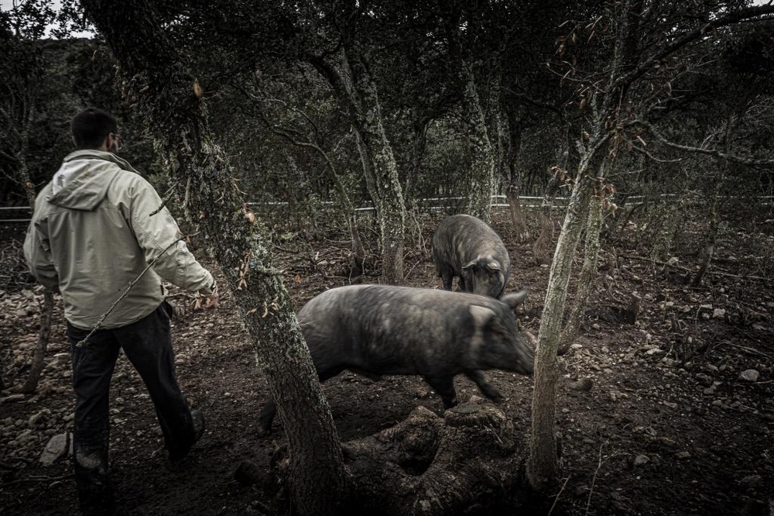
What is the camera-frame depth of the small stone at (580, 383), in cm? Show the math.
Edge pixels: (571, 383), (593, 384)
True span across the line of sight ≈ 22.0 cm
Span in the image = √((593 − 571)² + (384 − 383)²) = 22 px
Focal length ≈ 400 px
Distance = focal length × true span / span in the image = 400 × 22.0 / 22 = 400.0 cm
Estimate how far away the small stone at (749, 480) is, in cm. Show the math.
Edge pixels: (740, 482), (762, 478)
True span across the line of sight ≈ 15.4 cm
Span in the image = √((762 − 740)² + (482 − 478)²) = 22 px
Distance = focal length × true span / span in the image = 400 × 15.4 / 22 = 280.0 cm
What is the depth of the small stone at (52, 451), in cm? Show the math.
Edge pixels: (39, 461), (69, 436)
True span across the line of sight ≈ 33.4 cm
Span in the image = √((69 − 39)² + (461 − 436)²) = 39 px
Distance = focal length × true span / span in the image = 400 × 33.4 / 39 = 342.6 cm
